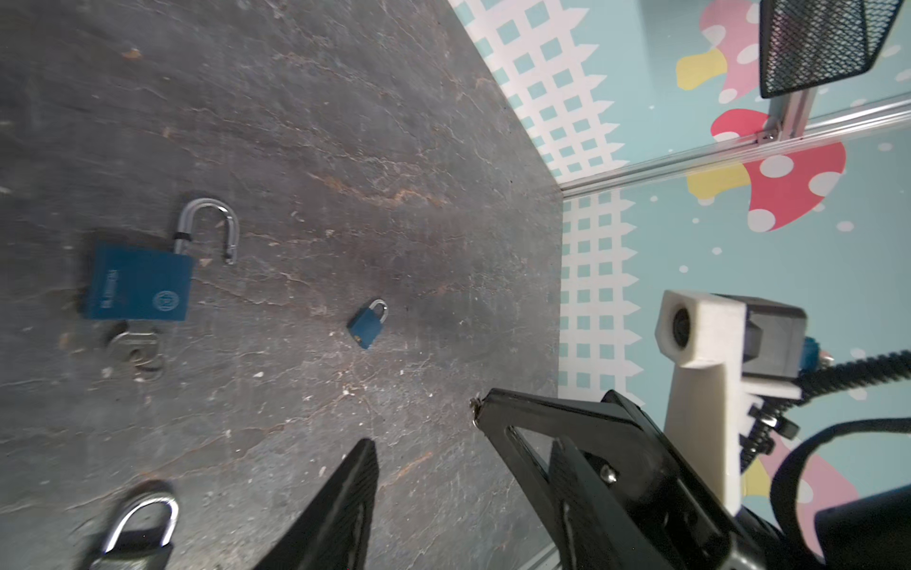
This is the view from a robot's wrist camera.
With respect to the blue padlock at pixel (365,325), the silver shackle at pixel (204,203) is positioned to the left in the frame.
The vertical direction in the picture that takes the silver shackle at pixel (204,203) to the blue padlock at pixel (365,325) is down.
